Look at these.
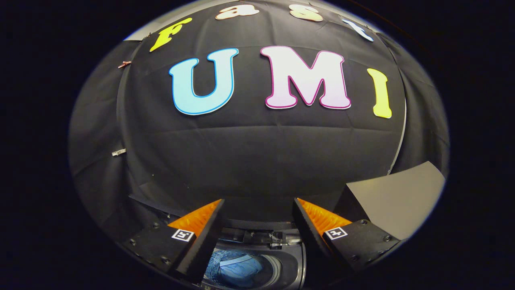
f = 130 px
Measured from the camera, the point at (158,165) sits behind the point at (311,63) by 197 millimetres.
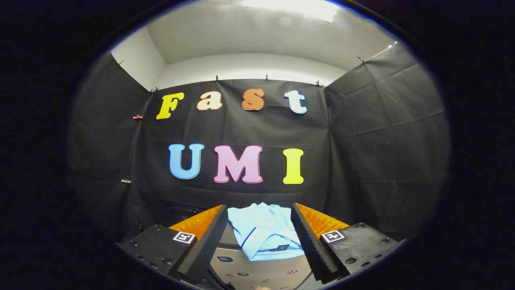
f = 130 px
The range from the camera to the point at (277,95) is 1134 millimetres.
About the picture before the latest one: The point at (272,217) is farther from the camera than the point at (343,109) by 232 millimetres.
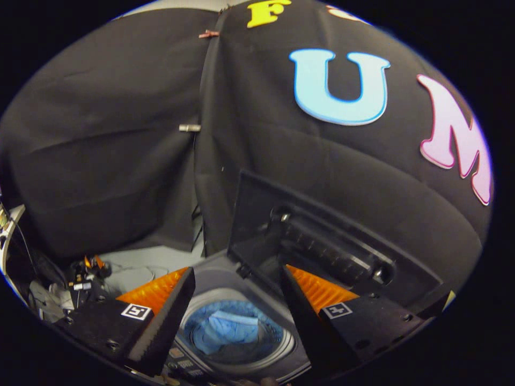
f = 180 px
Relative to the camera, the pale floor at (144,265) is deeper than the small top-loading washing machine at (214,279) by 402 millimetres.
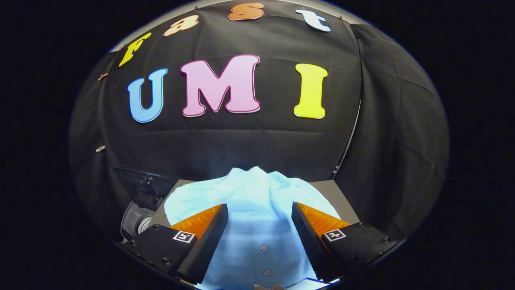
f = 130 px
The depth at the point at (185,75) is 437 millimetres.
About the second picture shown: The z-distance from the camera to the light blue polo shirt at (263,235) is 298 millimetres.
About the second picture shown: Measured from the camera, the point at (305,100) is 1138 millimetres away.
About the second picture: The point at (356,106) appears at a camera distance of 784 millimetres.
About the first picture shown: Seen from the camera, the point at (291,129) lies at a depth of 490 millimetres.
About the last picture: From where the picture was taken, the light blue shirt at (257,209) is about 195 millimetres away.
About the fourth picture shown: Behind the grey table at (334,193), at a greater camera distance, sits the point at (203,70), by 201 millimetres.
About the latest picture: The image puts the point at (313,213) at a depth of 115 millimetres.
